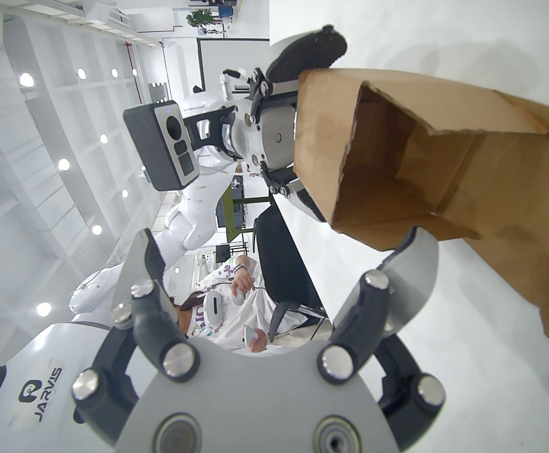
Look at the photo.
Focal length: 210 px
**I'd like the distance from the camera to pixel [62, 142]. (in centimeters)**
~377 centimeters

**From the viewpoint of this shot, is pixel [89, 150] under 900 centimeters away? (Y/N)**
Y

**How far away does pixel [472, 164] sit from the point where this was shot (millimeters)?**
~110 millimeters

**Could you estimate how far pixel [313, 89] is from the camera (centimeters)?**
~11 centimeters

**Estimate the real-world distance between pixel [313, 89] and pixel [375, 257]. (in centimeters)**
~18 centimeters

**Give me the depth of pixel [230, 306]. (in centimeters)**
~94 centimeters

